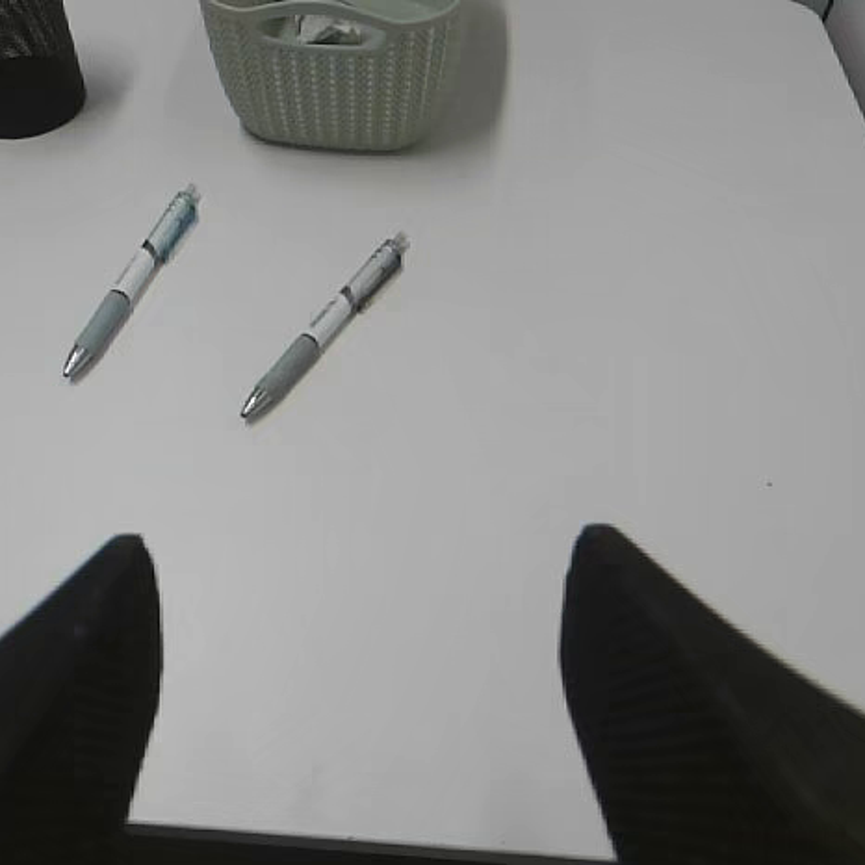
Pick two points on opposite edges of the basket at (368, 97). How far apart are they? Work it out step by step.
Real size ≈ 13.4 cm
Edges: (219, 76), (455, 76)
Size in pixels = 455 − 219 = 236 px
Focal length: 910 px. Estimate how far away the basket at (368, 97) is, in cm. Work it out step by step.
Distance = focal length × real size ÷ size in pixels = 910 × 13.4 ÷ 236 = 51.7 cm
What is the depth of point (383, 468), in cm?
41.0
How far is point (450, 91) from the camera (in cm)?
53.9
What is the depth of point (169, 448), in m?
0.416
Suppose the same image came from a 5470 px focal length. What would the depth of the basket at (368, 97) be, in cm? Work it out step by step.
Distance = focal length × real size ÷ size in pixels = 5470 × 13.4 ÷ 236 = 310.6 cm
